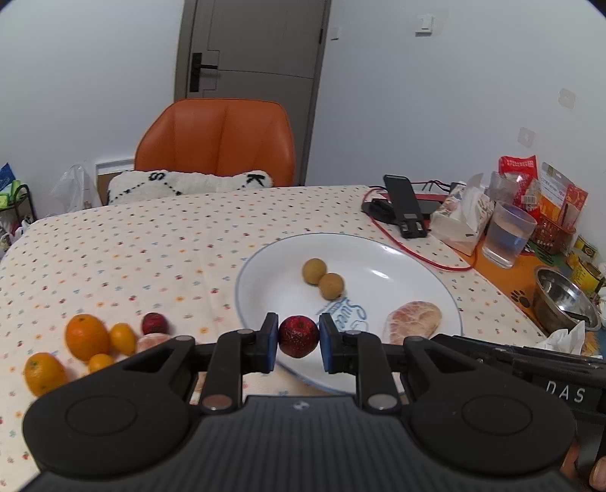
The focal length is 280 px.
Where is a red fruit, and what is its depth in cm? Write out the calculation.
Location: (298, 336)
Edge pixels: (298, 315), (298, 358)
Apparent size = 358 - 315 = 43 px
True size ≈ 2.2 cm
Distance from the camera = focal length * true size / apparent size = 280 * 2.2 / 43 = 14.3 cm
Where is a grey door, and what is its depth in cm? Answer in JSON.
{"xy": [254, 45], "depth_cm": 130.5}
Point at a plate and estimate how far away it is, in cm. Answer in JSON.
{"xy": [379, 257], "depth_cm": 31.5}
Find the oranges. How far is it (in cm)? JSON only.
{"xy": [86, 336], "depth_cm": 16.5}
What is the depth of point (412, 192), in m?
0.469
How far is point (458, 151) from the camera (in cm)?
86.0
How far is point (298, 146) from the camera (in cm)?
180.6
